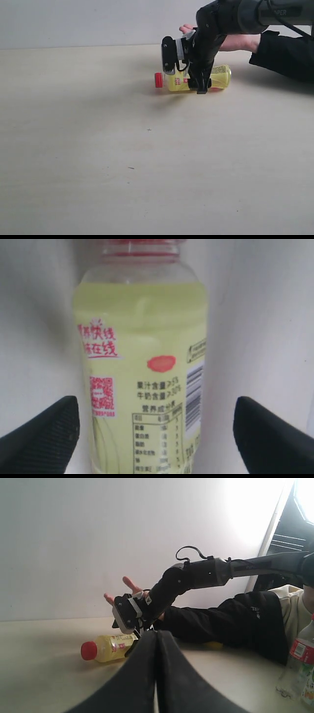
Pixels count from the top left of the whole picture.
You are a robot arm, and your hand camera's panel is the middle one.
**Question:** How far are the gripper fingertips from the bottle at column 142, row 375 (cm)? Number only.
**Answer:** 3.1

